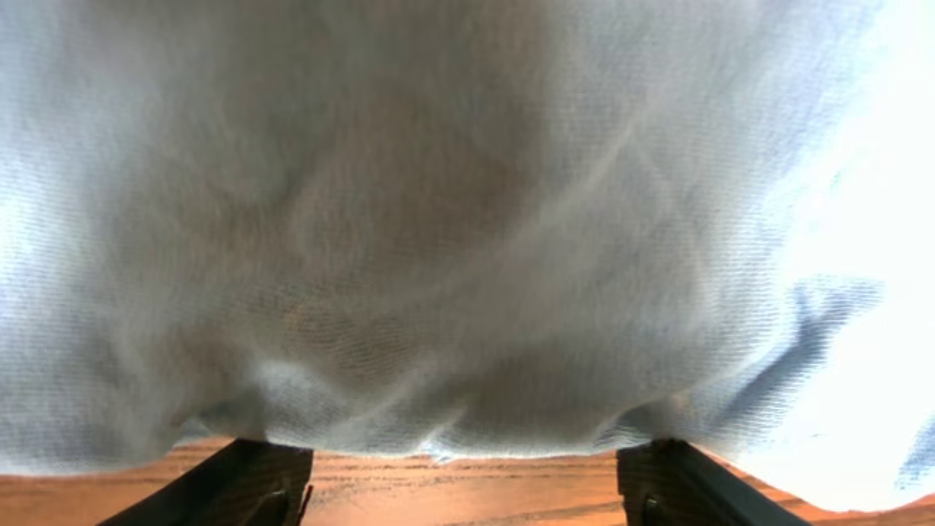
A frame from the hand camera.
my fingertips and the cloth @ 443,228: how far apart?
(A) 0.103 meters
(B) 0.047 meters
B
